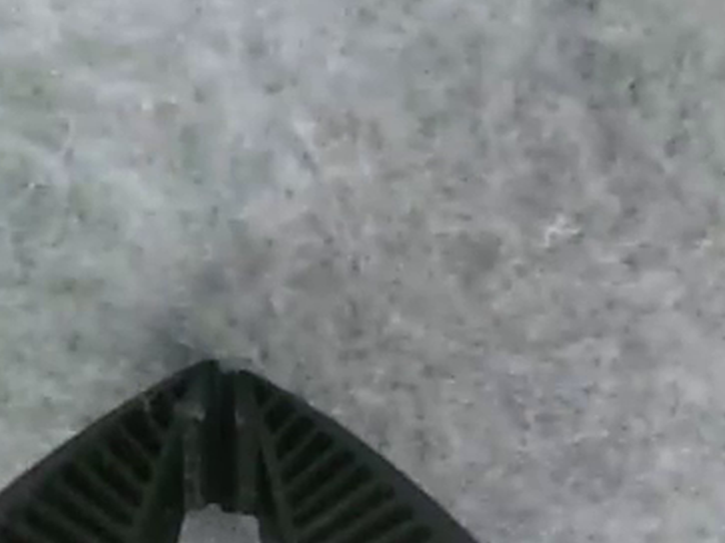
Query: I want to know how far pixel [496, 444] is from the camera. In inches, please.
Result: 5
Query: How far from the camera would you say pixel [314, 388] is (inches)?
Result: 5
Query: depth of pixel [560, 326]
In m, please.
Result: 0.13
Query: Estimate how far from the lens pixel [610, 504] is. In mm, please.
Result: 134
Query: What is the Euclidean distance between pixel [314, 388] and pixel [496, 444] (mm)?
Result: 27
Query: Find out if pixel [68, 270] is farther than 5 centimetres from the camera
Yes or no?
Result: Yes
